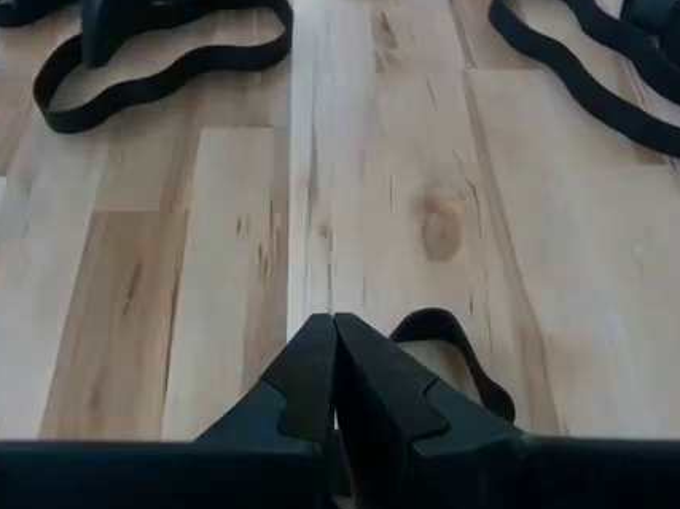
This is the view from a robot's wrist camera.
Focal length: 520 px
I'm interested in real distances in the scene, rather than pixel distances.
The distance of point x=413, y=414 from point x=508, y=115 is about 22.9 centimetres.
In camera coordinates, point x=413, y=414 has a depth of 6.5 centimetres.
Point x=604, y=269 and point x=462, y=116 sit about 9.6 centimetres from each other.
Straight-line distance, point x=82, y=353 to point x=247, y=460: 18.2 centimetres.
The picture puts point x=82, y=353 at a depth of 18.9 centimetres.
